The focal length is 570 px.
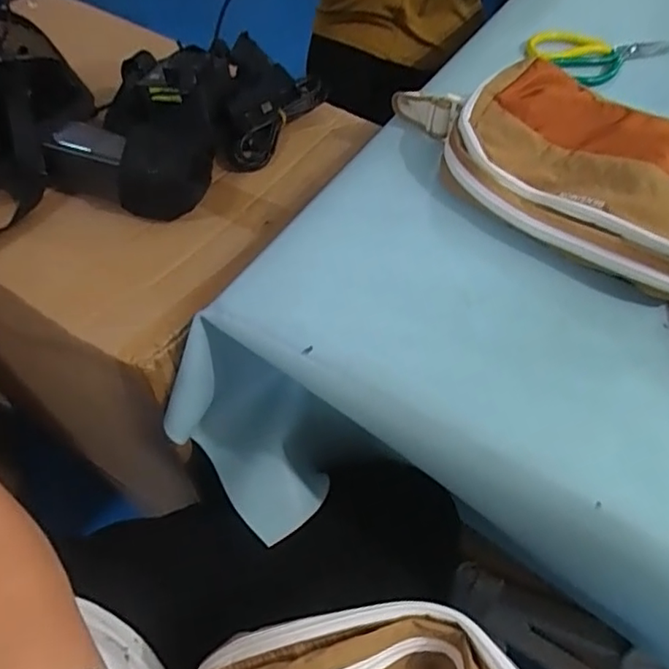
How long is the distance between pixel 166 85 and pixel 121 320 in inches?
9.54

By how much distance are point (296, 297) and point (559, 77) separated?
33.7 cm

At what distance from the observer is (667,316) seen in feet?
1.442

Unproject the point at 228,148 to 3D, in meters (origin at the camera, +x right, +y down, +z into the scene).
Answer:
(-0.110, -0.193, 0.585)

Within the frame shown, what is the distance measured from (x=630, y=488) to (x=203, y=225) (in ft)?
1.396

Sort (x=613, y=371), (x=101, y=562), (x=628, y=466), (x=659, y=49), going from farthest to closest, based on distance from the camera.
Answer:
1. (x=659, y=49)
2. (x=101, y=562)
3. (x=613, y=371)
4. (x=628, y=466)

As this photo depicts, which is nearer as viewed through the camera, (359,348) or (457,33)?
(359,348)

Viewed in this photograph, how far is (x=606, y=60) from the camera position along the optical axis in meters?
0.647

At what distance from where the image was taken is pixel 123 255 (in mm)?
525

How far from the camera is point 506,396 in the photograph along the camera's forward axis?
39.4cm

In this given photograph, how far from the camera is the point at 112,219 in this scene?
0.561 meters

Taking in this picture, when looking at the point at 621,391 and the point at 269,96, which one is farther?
the point at 269,96

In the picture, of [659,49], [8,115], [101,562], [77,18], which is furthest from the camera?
[77,18]

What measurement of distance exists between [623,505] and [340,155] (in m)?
0.430

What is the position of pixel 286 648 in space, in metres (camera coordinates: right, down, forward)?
(-0.028, 0.186, 0.345)

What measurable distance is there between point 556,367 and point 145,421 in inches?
14.40

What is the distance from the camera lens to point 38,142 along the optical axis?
1.775 ft

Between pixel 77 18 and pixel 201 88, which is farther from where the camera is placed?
pixel 77 18

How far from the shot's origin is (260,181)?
0.595 m

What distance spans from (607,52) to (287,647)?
694 mm

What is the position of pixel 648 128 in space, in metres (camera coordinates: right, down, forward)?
(0.278, -0.182, 0.496)

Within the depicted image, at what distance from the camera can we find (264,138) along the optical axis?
0.615 meters

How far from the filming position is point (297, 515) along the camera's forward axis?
49.1 centimetres
